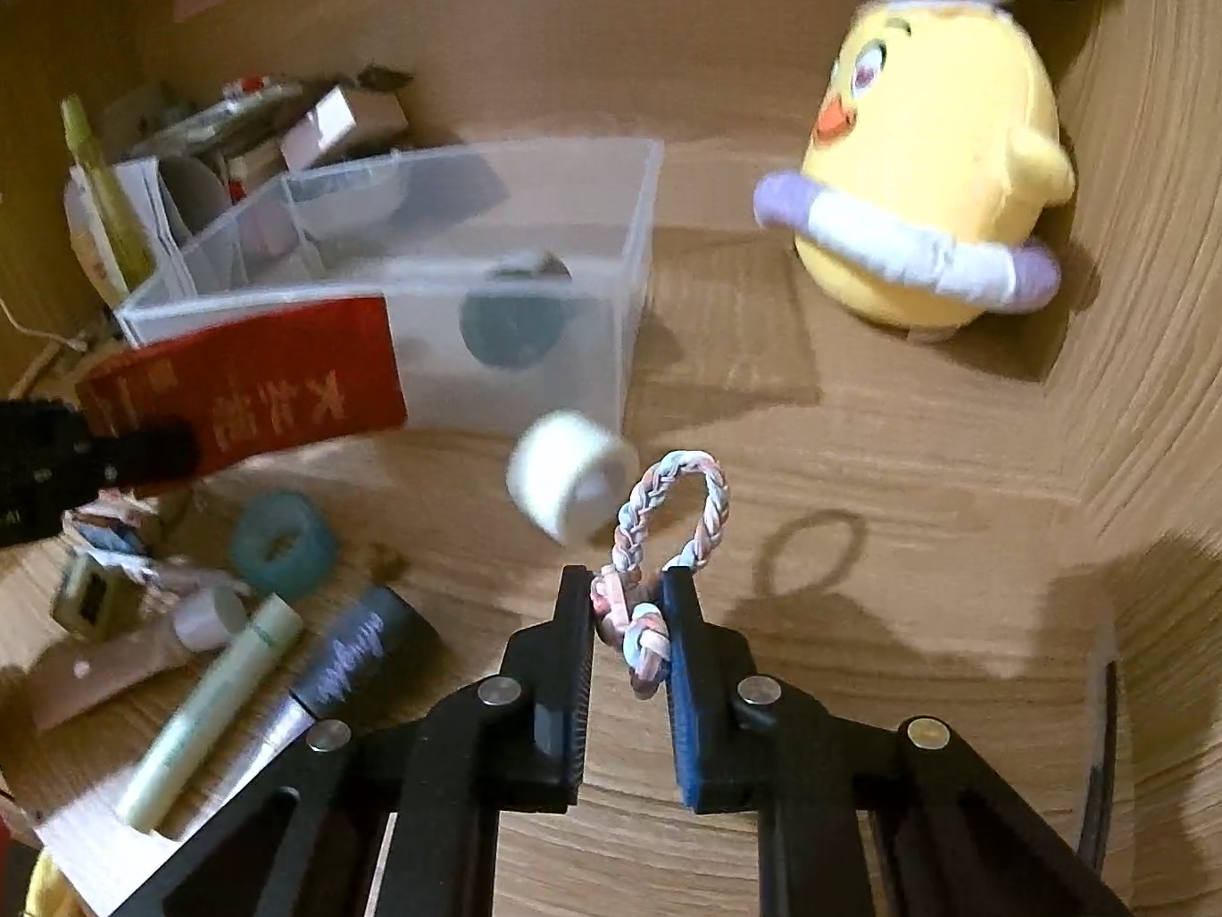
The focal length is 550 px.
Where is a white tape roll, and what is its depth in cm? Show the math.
Pixel: (572, 474)
Endpoints: (537, 524), (599, 427)
Apparent size = √((599 − 537)² + (524 − 427)²) = 115 px
True size ≈ 3.6 cm
Distance from the camera = focal length × true size / apparent size = 550 × 3.6 / 115 = 17.2 cm
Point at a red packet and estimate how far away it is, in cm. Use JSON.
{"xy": [309, 374], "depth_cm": 17.1}
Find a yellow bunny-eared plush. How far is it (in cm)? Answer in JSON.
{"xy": [939, 128], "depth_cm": 16.7}
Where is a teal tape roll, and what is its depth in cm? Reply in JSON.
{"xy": [304, 559], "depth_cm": 16.7}
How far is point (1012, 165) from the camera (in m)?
0.14
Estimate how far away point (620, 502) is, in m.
0.18
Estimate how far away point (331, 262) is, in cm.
33.9
